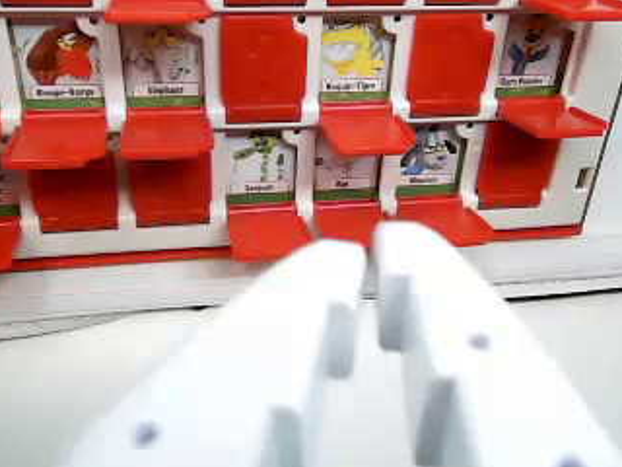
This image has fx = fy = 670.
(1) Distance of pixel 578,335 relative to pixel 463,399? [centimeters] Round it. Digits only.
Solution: 24
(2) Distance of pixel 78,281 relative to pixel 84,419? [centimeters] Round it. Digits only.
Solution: 5
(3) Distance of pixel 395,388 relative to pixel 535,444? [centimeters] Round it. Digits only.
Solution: 22
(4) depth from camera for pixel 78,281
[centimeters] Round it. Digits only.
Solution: 24
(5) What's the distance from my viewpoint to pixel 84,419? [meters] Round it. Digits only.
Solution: 0.25
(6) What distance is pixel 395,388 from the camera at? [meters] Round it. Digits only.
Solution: 0.28
